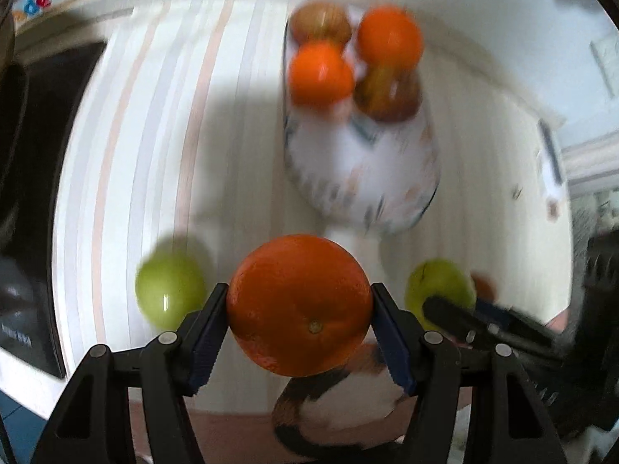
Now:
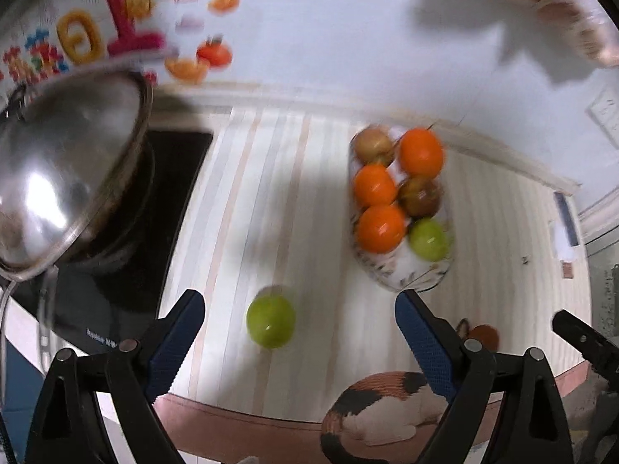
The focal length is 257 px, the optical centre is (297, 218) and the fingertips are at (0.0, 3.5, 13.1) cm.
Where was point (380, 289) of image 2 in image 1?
[335, 230]
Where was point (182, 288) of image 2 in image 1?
[67, 246]
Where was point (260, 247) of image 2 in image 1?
[154, 177]
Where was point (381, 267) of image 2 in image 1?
[336, 189]
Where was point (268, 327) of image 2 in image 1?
[164, 296]
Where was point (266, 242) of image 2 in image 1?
[163, 169]
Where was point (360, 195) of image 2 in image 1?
[299, 87]
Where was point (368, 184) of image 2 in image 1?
[311, 71]
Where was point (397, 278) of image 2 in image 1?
[361, 208]
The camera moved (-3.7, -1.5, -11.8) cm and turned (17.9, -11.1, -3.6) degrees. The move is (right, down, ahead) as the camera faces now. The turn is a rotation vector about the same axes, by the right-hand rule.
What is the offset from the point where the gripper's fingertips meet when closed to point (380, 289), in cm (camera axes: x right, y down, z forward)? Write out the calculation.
In image 1: (335, 230)
Lens distortion: too large to triangulate
Depth by eye ≈ 33.1 cm
Right of the camera ≈ 11.4 cm
Down from the camera ≈ 9.8 cm
Offset = (right, down, depth) - fingertips = (11.4, 9.8, 33.1) - (0.0, 3.5, 13.1) = (11.4, 6.3, 20.0) cm
If I closed now, would that point be between the fingertips? no
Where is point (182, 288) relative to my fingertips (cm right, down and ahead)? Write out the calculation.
In image 1: (67, 246)
Lens distortion: too large to triangulate
Depth by eye ≈ 32.2 cm
Right of the camera ≈ -16.0 cm
Down from the camera ≈ 9.7 cm
Offset = (right, down, depth) - fingertips = (-16.0, 9.7, 32.2) - (0.0, 3.5, 13.1) = (-16.0, 6.2, 19.1) cm
If I closed now, would that point be between the fingertips? no
